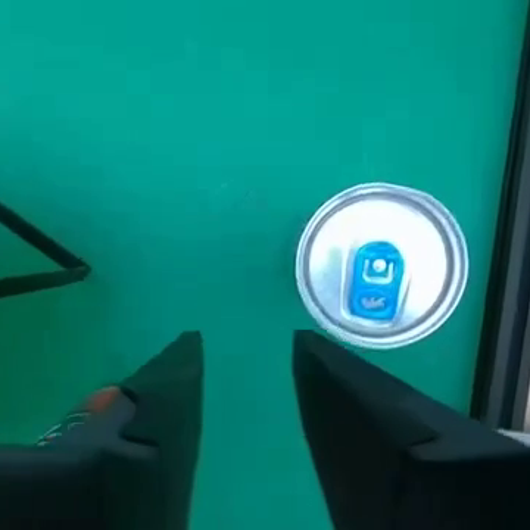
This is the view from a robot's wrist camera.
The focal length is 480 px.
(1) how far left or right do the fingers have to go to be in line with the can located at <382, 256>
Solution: 0.049 metres right, approximately.
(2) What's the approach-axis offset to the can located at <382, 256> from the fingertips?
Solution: 0.049 metres more.
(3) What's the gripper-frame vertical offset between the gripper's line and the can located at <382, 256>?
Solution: The can located at <382, 256> is 0.005 metres up.
